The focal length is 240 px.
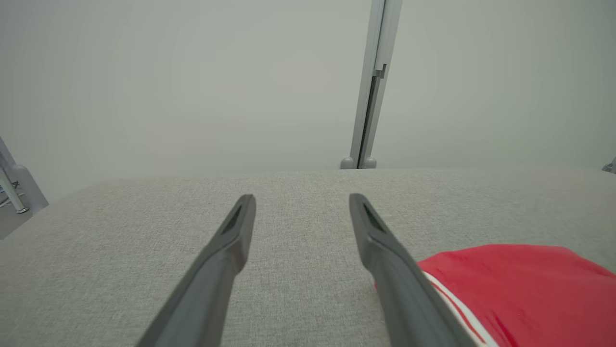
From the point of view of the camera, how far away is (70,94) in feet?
1.835

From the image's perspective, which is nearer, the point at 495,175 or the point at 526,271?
the point at 526,271

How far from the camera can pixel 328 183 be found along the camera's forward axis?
1.167 ft

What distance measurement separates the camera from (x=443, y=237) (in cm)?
25.0

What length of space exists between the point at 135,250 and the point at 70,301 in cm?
6.2

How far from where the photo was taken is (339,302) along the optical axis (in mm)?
186

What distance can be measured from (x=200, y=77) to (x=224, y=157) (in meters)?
0.224

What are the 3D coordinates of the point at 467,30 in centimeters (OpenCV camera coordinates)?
(40.6, -39.4, 58.2)

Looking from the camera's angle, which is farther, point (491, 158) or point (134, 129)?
point (491, 158)

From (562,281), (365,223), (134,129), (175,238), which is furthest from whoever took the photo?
(134,129)

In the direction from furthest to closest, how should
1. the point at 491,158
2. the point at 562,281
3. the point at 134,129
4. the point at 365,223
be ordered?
1. the point at 491,158
2. the point at 134,129
3. the point at 562,281
4. the point at 365,223

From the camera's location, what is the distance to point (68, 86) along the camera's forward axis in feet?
1.805

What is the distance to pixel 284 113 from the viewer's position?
0.651 m

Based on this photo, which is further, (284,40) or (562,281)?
(284,40)

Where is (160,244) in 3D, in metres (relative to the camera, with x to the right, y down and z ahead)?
(-0.151, 0.062, 0.233)

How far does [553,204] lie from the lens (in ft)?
1.063

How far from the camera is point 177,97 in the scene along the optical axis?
59.7 cm

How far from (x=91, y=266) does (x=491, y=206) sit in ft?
1.509

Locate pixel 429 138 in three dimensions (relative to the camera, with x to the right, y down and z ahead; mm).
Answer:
(379, -144, 731)

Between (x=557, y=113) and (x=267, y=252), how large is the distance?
1030mm

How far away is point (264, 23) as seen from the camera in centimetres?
53.8

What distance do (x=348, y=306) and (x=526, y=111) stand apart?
905 mm

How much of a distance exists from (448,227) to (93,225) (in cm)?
41.0
